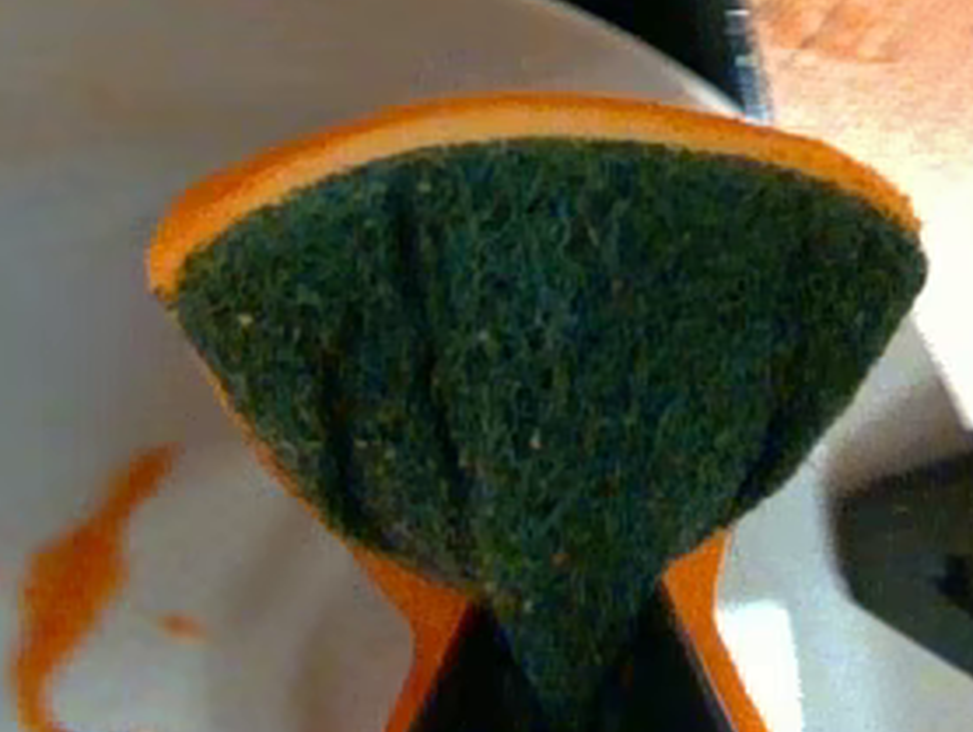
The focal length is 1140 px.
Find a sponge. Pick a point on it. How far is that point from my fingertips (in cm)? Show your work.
Where the fingertips would meet: pixel (567, 636), depth: about 9.5 cm
Sponge: pixel (544, 302), depth: about 7.8 cm
Forward = object depth - fingertip depth = 7.8 - 9.5 = -1.7 cm
Right of the fingertips: about -0.1 cm
Down from the fingertips: about -2.9 cm
Straight-line distance = sqrt(forward^2 + right^2 + down^2) = sqrt((-1.7)^2 + (-0.1)^2 + (-2.9)^2) = 3.4 cm
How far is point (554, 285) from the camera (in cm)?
7.8
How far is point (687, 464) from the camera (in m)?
0.081
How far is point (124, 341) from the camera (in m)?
0.113
